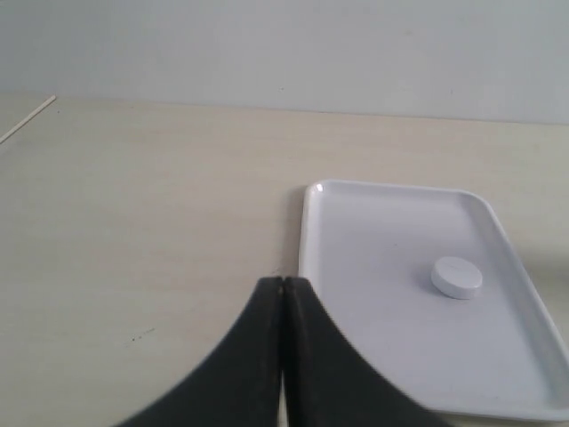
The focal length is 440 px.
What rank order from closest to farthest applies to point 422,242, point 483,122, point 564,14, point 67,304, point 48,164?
1. point 67,304
2. point 422,242
3. point 48,164
4. point 564,14
5. point 483,122

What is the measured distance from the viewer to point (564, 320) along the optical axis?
353 mm

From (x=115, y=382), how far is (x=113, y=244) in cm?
14.4

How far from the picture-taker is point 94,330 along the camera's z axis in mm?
324

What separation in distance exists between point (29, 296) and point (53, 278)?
0.022m

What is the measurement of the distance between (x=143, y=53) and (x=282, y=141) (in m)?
0.243

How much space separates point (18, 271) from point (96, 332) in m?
0.104

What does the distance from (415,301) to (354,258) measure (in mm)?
65

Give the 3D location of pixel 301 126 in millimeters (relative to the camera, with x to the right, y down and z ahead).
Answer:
(28, -97, 636)

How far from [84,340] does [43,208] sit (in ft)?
0.602

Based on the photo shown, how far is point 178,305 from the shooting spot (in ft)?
1.135

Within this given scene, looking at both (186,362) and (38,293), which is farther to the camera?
(38,293)

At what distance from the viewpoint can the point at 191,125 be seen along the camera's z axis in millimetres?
620

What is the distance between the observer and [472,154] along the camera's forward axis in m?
0.587

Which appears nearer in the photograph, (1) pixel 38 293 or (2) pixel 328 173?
(1) pixel 38 293

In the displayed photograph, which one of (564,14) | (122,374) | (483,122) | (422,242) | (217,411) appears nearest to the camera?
(217,411)

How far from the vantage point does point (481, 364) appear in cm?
31.2

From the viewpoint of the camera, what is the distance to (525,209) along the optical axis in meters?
0.483

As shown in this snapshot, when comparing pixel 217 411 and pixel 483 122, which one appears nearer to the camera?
pixel 217 411

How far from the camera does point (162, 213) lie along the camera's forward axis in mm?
444

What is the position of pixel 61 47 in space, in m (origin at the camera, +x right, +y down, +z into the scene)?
(-0.317, -0.209, 0.633)

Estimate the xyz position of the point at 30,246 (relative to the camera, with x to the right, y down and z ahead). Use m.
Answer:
(-0.225, 0.048, 0.395)

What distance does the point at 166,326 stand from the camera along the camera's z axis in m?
0.329
